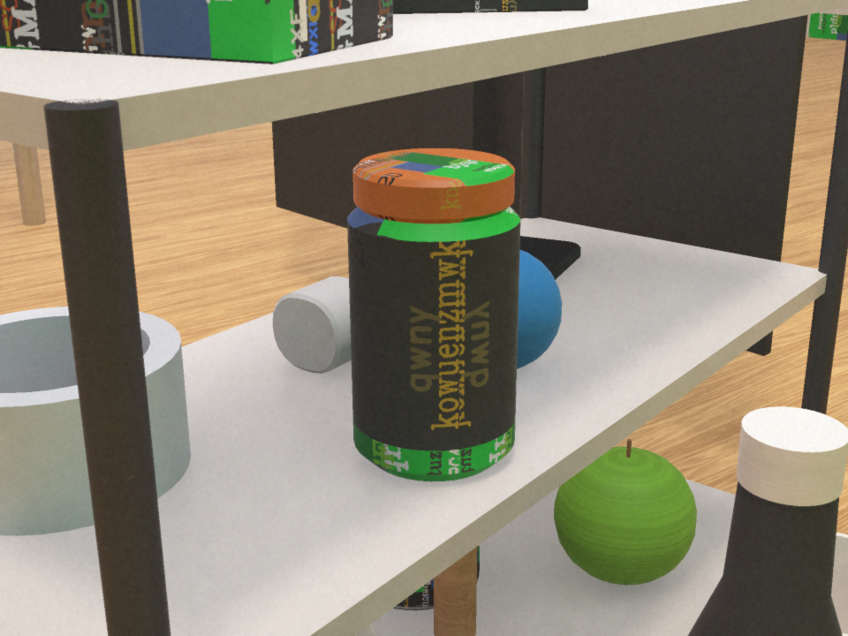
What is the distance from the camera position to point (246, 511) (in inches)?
15.47

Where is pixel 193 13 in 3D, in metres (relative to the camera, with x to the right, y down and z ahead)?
(-0.060, -0.079, 0.289)

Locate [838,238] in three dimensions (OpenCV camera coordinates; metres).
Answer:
(0.237, -0.045, 0.636)

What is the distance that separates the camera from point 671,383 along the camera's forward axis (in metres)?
0.498

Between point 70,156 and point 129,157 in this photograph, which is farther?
point 129,157

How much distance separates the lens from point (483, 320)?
1.280ft

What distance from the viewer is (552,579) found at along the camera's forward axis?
640 mm

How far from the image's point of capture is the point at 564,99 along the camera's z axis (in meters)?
0.837

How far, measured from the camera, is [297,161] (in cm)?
110.7

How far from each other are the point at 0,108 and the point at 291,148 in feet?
2.860

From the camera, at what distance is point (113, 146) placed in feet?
0.744

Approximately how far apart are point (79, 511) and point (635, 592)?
1.158ft

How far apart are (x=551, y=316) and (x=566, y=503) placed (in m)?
0.168

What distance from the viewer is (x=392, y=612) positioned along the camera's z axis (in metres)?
0.610

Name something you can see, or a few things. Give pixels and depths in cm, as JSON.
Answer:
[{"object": "plug", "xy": [314, 325], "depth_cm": 49.9}]

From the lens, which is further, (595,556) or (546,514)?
(546,514)

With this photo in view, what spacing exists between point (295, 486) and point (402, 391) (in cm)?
5.5

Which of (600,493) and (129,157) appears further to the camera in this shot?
(129,157)
